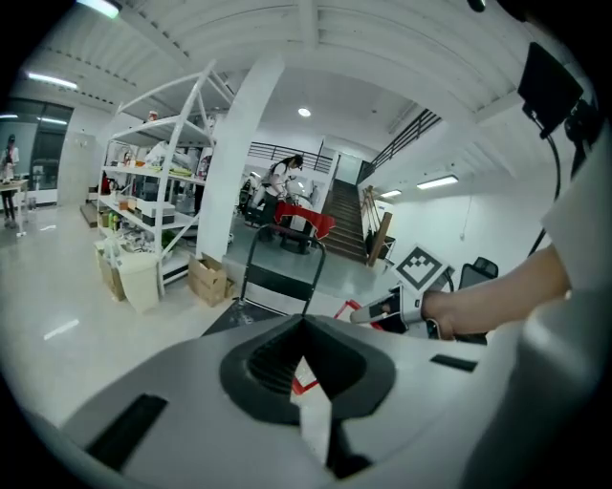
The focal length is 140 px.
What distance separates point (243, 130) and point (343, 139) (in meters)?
7.197

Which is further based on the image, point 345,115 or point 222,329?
point 345,115

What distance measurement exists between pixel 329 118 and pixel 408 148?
452.5 centimetres

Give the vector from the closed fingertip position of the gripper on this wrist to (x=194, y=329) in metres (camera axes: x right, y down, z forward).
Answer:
(-0.824, 0.575, 0.721)

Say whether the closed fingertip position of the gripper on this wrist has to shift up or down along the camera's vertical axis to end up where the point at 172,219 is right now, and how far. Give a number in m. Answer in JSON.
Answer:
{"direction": "up", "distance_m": 0.282}

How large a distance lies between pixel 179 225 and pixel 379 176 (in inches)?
196.29

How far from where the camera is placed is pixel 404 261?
190 mm

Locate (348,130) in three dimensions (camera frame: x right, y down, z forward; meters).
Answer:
(2.048, -5.300, 5.439)

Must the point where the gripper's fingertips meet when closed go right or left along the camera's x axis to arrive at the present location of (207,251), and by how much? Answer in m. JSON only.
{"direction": "left", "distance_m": 0.979}

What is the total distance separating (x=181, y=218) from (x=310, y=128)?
24.528 ft

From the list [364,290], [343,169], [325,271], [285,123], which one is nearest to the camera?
[364,290]

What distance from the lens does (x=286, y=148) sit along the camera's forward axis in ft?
20.901

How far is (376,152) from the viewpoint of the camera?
245.79 inches

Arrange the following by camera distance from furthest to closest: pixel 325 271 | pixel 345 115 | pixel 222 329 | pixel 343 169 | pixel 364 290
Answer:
pixel 343 169 → pixel 345 115 → pixel 325 271 → pixel 364 290 → pixel 222 329

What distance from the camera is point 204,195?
3.799 ft

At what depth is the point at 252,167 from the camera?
6714 millimetres

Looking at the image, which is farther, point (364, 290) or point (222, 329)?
point (364, 290)

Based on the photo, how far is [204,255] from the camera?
1.248 metres

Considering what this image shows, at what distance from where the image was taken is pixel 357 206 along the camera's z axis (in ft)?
17.070

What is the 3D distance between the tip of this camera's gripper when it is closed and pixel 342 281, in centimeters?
185.2

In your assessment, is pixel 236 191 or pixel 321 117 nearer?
pixel 236 191

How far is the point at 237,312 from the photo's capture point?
956 millimetres

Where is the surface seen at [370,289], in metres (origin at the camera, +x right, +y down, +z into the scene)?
(0.902, 0.609, 1.805)

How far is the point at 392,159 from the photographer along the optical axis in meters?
3.144

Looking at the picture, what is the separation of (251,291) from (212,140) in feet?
5.148

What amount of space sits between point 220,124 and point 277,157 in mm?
6009

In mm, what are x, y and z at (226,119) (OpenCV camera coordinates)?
(-727, -1174, 991)
